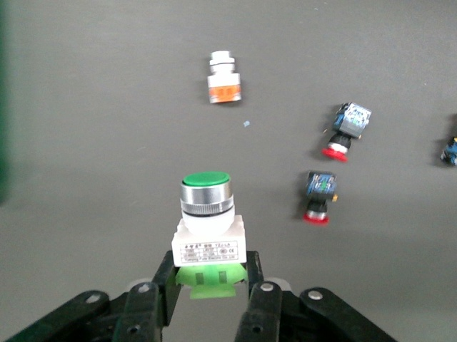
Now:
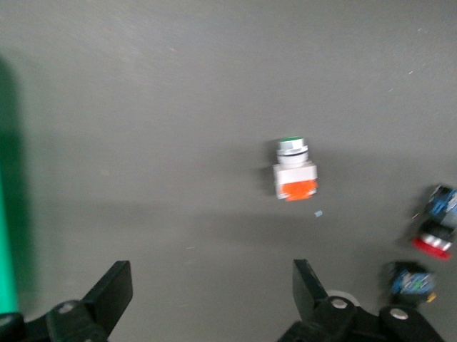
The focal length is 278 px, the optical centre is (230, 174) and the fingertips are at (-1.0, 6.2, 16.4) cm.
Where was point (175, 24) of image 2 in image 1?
out of view
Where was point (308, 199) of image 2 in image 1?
[238, 110]
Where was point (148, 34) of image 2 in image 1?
out of view
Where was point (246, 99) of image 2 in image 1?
[187, 19]
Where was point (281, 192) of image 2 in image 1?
[212, 94]
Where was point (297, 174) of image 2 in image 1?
[224, 79]
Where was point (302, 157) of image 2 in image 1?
[229, 67]
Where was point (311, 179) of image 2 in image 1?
[236, 84]
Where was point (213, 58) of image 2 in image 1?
out of view
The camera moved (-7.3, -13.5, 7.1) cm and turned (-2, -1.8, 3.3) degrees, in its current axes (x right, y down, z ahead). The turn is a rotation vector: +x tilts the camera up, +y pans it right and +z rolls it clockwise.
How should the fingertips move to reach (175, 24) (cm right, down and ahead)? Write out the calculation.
Match in image 1: out of view, so can't triangulate
Depth ≈ 26.6 cm
Right of the camera ≈ -5.4 cm
Down from the camera ≈ -14.5 cm
Offset = (right, down, depth) − fingertips = (-5.4, -14.5, 26.6) − (-1.0, 6.2, 16.4) = (-4.4, -20.7, 10.2) cm
Would closing now pinch that exact spot? no
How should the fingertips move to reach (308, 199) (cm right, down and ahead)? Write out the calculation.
Match in image 1: (238, 110)
Lens distortion: small
With the camera's turn undone = (238, 110) rotated by (2, 1.8, -3.3) degrees = (243, 99)
Parallax in y = 99 − 199 = -100 px
Pixels from centre = 99 − 174 = -75 px
Depth = (focal length × move down − pixels from centre × move ahead) ÷ parallax = (278 × (-13.5) − (-75) × 7.1) ÷ (-100) = (-3753 − (-532.5)) ÷ (-100) = -3220.5 ÷ (-100) = 32.2 cm
Right of the camera = (x − centre x) × depth ÷ focal length = (308 − 230) × 32.2 ÷ 278 = 9.0 cm
Down from the camera = (y − centre y) × depth ÷ focal length = (199 − 174) × 32.2 ÷ 278 = 2.9 cm
Offset = (right, down, depth) − fingertips = (9.0, 2.9, 32.2) − (-1.0, 6.2, 16.4) = (10.0, -3.3, 15.8) cm
Would closing now pinch that exact spot? no
